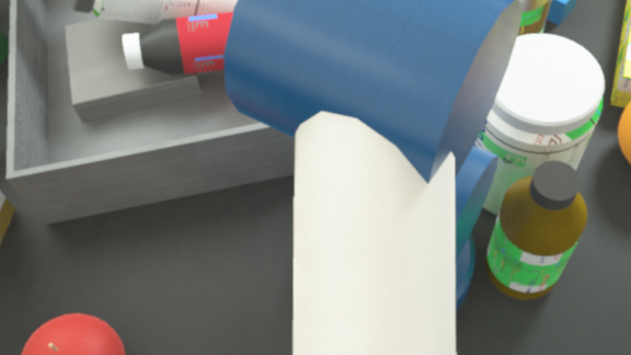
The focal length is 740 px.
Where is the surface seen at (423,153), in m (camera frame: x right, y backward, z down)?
(0.043, -0.293, -0.009)

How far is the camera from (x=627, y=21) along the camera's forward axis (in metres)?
0.68

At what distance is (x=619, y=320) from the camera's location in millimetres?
555

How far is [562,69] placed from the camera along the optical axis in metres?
0.52

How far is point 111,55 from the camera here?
689 mm

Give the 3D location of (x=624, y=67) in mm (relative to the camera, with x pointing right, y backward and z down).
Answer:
(265, -628, -94)

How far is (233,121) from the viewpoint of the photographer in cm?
67.5

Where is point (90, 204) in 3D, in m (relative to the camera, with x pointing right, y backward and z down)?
(-0.188, -0.623, 0.023)

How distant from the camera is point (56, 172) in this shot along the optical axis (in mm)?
578

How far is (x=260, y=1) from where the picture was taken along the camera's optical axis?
1.009 ft

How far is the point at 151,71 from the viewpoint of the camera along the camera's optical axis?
26.59 inches

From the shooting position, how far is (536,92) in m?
0.51
